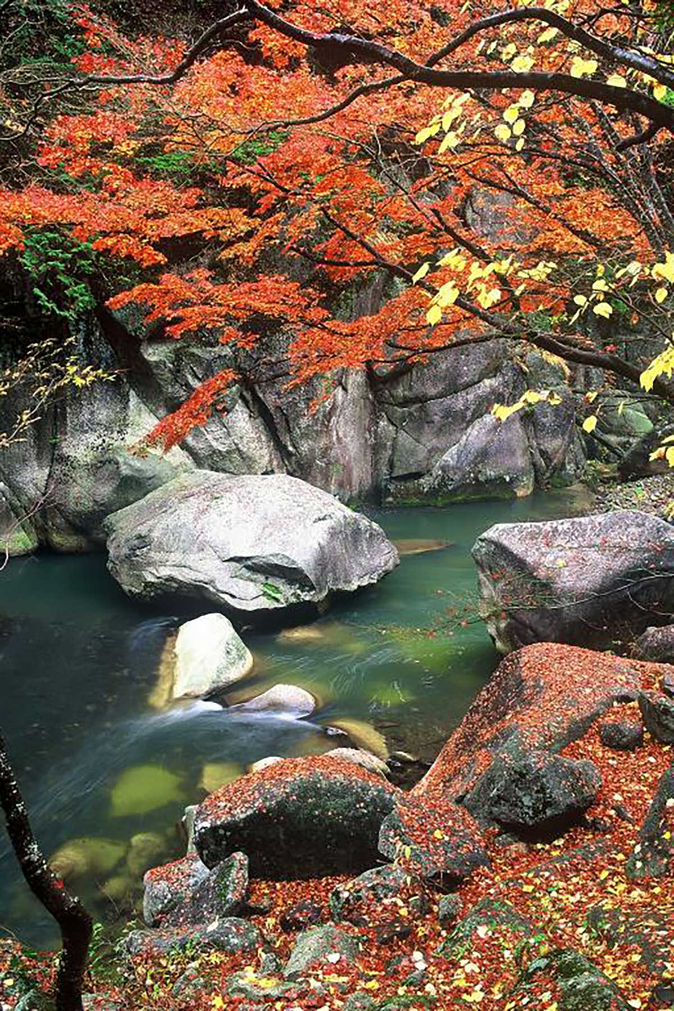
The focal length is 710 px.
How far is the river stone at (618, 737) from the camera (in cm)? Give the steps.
Edge pixels: (599, 735), (643, 735)
True size ≈ 34.8 cm
Size in pixels = 643 - 599 = 44 px
Distance from the camera = focal length · true size / size in pixels = 710 · 34.8 / 44 = 561.5 cm
